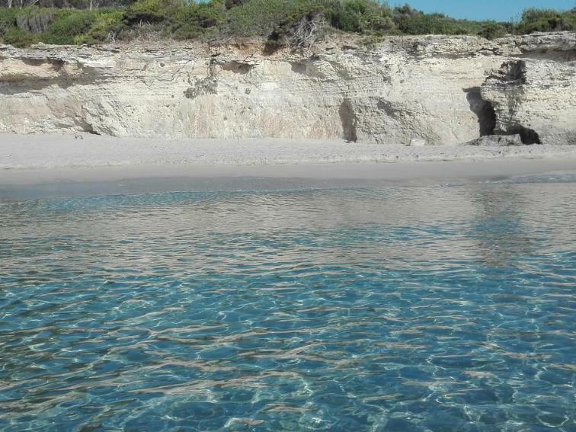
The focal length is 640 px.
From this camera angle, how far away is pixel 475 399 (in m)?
3.96

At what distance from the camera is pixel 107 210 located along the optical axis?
1052 cm

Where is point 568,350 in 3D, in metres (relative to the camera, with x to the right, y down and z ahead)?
(1.92, 0.92, 4.72)

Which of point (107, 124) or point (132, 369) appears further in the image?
point (107, 124)

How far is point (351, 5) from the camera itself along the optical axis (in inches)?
957

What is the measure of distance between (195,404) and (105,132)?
18.0m

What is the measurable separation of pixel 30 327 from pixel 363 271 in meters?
3.31

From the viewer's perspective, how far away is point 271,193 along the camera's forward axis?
1248 centimetres

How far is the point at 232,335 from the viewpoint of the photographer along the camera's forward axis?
16.1 ft

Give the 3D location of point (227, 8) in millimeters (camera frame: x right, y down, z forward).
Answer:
(-2373, -8182, 24825)

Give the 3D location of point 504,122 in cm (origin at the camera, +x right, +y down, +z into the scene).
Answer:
(674, -296, 2083)

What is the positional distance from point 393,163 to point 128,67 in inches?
365

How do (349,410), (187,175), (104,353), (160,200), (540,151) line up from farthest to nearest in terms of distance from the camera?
(540,151)
(187,175)
(160,200)
(104,353)
(349,410)

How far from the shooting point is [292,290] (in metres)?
6.03

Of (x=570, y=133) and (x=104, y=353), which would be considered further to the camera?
(x=570, y=133)

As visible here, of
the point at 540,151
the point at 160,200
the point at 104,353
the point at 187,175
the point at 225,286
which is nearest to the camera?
the point at 104,353

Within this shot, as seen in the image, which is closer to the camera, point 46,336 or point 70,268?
point 46,336

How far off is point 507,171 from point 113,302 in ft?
42.0

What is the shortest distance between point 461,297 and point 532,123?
52.8 ft

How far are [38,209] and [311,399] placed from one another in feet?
26.8

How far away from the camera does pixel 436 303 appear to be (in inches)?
225

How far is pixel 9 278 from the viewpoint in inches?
247

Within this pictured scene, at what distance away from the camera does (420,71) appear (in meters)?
21.3
